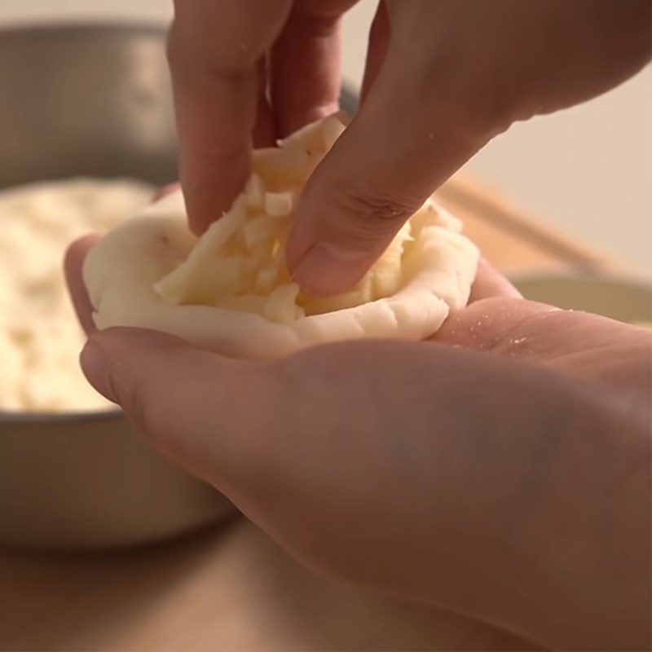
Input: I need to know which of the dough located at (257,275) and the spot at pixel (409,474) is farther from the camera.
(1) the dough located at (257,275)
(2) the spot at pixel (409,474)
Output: 1
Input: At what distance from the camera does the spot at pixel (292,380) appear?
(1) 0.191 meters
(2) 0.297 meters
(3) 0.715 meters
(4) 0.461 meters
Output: 2
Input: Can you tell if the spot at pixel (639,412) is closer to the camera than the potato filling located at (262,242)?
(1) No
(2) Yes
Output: 2
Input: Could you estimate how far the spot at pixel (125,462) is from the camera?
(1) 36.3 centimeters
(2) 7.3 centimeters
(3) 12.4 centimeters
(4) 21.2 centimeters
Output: 1
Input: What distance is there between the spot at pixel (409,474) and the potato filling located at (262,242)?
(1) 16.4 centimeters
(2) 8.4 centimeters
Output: 2
